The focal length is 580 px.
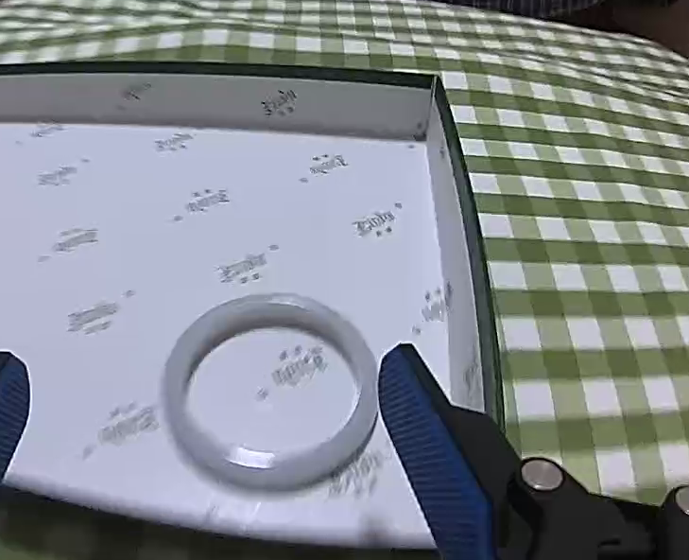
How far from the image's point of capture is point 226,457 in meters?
0.17

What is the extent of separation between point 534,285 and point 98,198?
192 mm

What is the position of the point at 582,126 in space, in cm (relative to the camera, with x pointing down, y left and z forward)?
(-8.4, -14.5, 31.4)

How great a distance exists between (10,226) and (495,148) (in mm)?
240

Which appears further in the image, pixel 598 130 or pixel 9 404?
pixel 598 130

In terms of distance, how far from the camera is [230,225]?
23.6 cm

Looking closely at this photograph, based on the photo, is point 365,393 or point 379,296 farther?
point 379,296

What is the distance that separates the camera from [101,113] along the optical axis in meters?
0.28

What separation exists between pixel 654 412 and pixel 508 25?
36.4cm

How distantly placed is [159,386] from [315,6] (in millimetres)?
375

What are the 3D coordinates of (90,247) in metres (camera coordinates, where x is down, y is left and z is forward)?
(-0.012, 0.103, 0.221)

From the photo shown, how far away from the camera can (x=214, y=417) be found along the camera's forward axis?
0.582ft

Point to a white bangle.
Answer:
(274, 404)

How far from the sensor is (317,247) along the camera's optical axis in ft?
0.76

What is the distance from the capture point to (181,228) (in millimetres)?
232

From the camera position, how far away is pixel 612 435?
0.19 m

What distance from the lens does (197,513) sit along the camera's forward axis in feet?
0.51

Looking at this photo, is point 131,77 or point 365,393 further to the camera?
point 131,77
